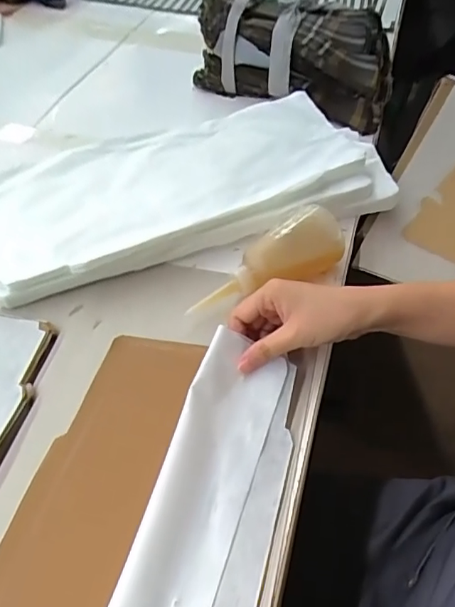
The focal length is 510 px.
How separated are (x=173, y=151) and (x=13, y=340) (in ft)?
0.88

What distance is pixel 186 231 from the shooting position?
0.54 m

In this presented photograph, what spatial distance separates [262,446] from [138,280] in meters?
0.23

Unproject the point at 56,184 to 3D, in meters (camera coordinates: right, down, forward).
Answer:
(-0.182, -0.125, 0.593)

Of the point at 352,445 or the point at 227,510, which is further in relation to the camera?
the point at 352,445

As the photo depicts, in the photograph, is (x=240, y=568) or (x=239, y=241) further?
(x=239, y=241)

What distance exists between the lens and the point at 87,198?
23.39 inches

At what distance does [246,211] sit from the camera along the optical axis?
1.817ft

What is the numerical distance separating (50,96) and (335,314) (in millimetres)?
701

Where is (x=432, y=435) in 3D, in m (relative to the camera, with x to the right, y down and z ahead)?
(0.339, 0.217, 0.793)

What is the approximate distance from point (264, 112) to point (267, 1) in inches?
9.81

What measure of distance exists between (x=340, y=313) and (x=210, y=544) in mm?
206

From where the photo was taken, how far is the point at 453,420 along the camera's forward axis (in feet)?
2.52

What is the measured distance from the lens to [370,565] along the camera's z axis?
0.46 meters

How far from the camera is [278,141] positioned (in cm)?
62.2

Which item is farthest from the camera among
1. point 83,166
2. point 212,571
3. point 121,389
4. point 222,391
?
point 83,166

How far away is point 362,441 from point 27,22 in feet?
3.03

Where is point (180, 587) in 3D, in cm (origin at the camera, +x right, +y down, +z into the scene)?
(-3.3, 19.8, 34.2)

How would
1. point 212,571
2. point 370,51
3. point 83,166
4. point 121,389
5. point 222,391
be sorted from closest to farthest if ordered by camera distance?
1. point 212,571
2. point 222,391
3. point 121,389
4. point 83,166
5. point 370,51

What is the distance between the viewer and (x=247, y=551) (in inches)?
14.21

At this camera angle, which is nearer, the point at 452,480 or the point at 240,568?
the point at 240,568

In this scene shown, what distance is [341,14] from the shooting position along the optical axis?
0.74 m

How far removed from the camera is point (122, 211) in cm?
59.4
